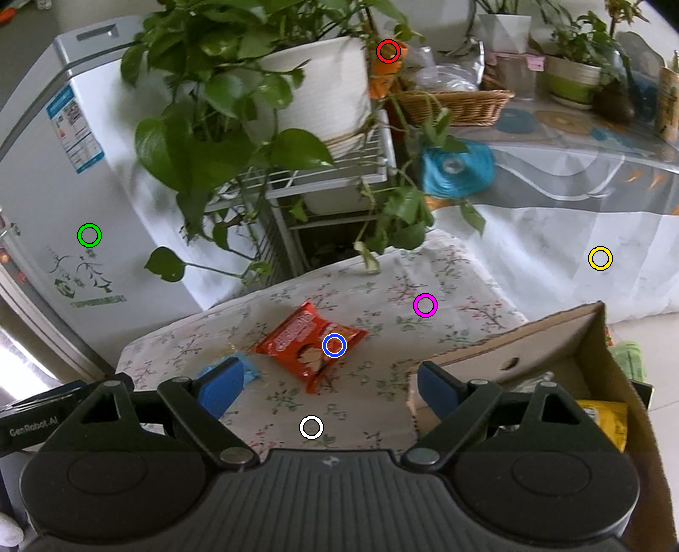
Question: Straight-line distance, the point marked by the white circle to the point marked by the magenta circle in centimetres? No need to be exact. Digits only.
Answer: 19

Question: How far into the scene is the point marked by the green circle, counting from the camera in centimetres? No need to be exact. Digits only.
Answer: 36

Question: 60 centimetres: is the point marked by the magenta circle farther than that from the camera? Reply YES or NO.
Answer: NO

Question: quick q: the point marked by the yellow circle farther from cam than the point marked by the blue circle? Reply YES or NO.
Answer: YES

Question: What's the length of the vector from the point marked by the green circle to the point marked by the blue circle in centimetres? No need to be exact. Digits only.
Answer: 38

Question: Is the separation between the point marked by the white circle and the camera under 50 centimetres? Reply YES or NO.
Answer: YES

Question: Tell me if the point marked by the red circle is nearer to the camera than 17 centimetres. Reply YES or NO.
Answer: NO

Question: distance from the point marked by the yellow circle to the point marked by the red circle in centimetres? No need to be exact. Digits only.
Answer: 49

